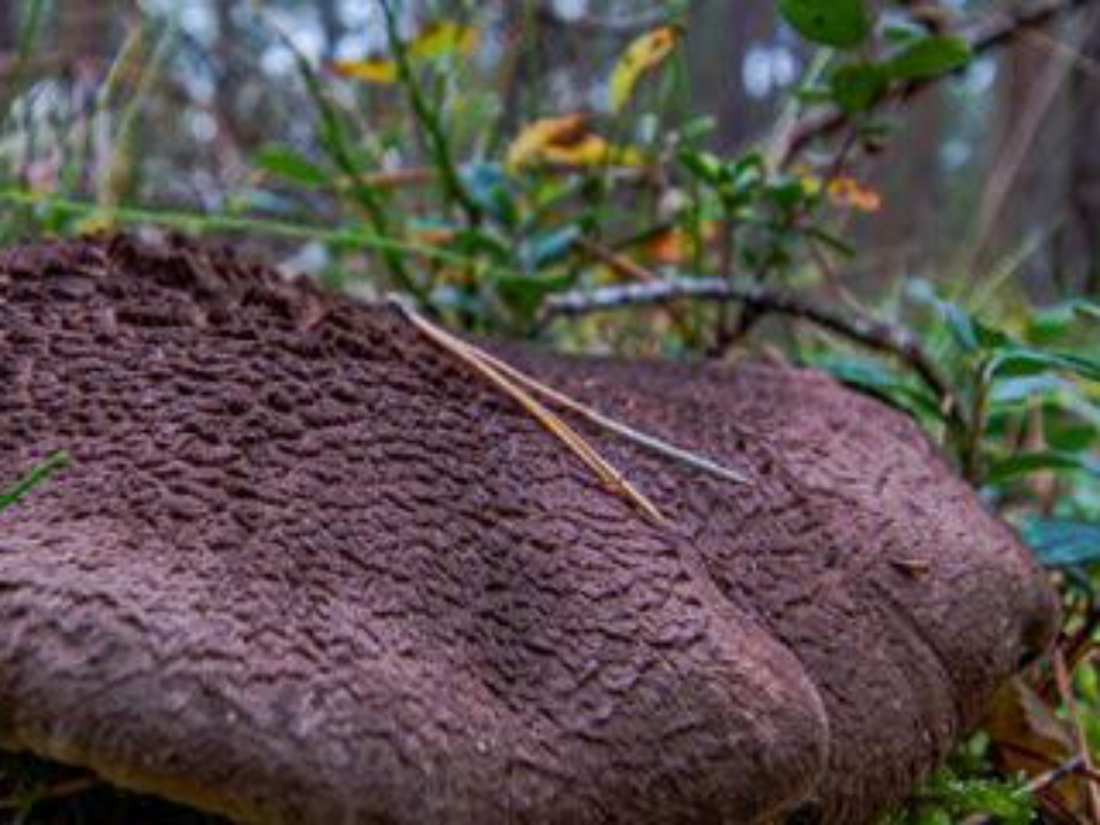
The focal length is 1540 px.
Is the mushroom at <345, 565> more in the foreground than the thin branch at <768, 304>? Answer yes or no.
Yes.
What's the straight distance from the mushroom at <345, 565> over to the thin branch at <768, 304>? Tell me briefly.
roughly 5.6 inches
How much farther into the scene does the point at <967, 630> lie than the point at <338, 788>? Tell me briefly.
The point at <967, 630> sits 2.0 inches further back.
Range to the point at <87, 496>? Tell me briefly.
Approximately 6.3 inches.
i need the depth for the point at <32, 369>
Tell me briefly.
7.0 inches.
